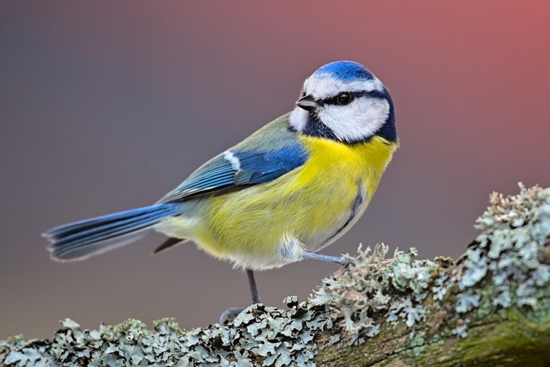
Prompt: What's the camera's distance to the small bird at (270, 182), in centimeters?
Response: 23.6 centimeters

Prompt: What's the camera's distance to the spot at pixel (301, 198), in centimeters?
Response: 22.9 centimeters

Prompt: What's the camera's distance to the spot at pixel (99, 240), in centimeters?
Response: 24.8 centimeters

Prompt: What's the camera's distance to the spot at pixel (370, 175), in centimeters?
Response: 23.7 centimeters

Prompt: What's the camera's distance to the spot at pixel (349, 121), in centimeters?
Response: 23.8 centimeters

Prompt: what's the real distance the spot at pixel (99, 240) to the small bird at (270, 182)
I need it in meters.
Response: 0.056 meters

